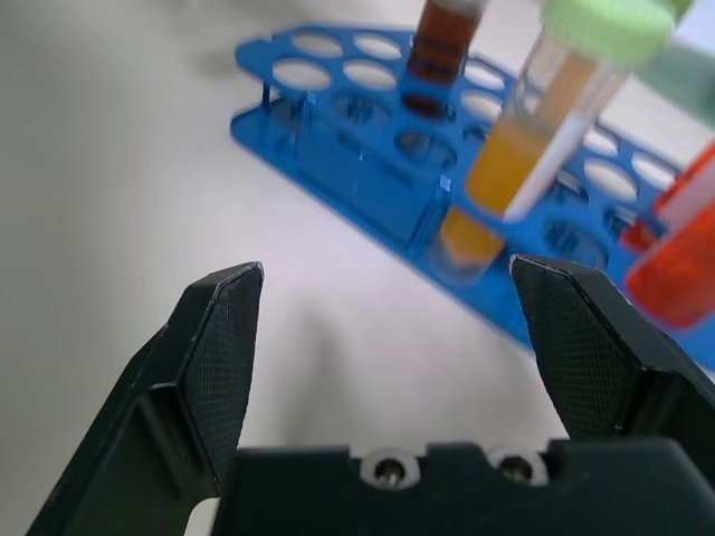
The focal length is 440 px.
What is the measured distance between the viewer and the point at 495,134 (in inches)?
6.12

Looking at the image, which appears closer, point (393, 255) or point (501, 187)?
point (501, 187)

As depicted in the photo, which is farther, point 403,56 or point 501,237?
point 403,56

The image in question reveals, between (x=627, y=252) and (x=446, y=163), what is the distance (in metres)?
0.082

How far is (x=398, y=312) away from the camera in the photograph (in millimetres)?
184

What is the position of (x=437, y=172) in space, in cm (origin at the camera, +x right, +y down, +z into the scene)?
(3.5, -3.8, 17.8)

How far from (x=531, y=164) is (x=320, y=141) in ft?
0.294

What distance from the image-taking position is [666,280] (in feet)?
0.501

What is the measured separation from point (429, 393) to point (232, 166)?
0.455ft

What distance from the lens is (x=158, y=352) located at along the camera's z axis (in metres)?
0.064

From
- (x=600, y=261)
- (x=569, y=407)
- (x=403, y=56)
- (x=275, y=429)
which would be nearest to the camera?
(x=569, y=407)

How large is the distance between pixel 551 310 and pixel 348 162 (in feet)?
0.417

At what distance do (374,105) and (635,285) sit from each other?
0.130 metres

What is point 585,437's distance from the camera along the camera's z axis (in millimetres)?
73

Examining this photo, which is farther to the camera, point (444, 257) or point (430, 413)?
point (444, 257)

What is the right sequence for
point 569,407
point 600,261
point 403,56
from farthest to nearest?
point 403,56, point 600,261, point 569,407

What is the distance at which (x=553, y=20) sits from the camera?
122 mm

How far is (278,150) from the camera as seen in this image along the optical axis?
8.88 inches

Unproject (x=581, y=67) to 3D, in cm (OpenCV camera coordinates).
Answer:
(6.6, -5.8, 12.6)

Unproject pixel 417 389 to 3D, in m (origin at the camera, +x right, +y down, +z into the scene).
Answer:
(0.024, 0.045, 0.163)

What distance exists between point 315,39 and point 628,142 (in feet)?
0.604

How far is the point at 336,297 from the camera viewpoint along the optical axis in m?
0.181

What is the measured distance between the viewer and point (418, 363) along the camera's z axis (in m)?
0.170
